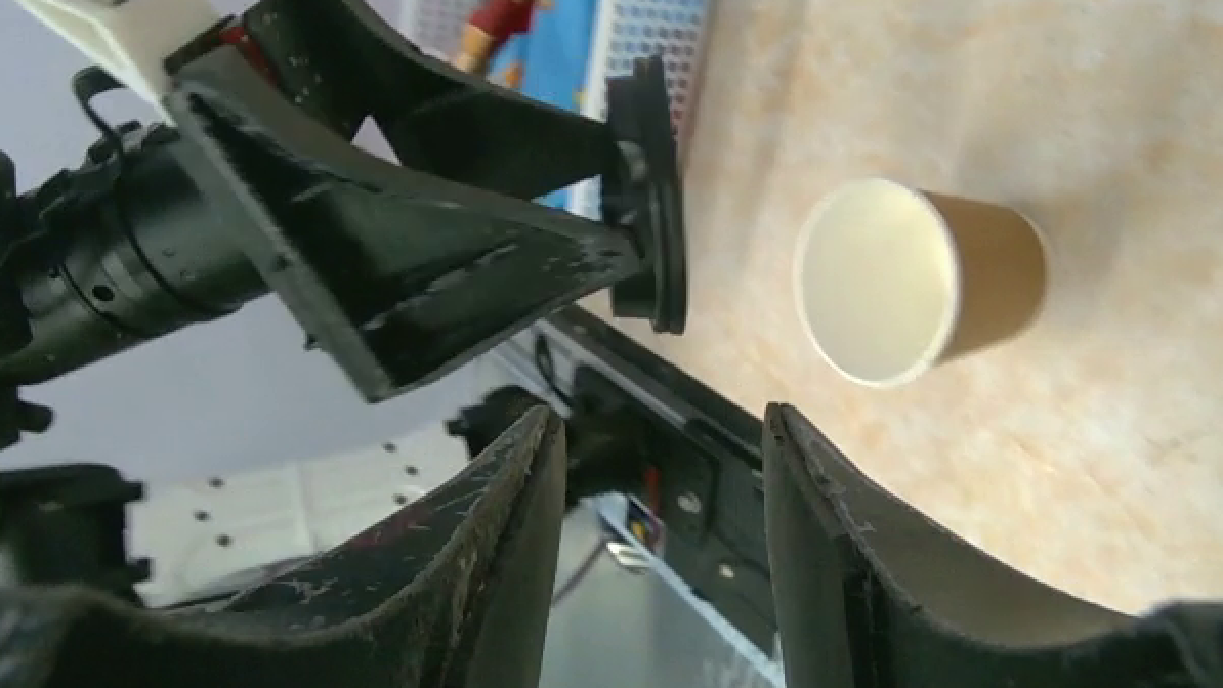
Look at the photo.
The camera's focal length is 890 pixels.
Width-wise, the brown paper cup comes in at 11 cm.
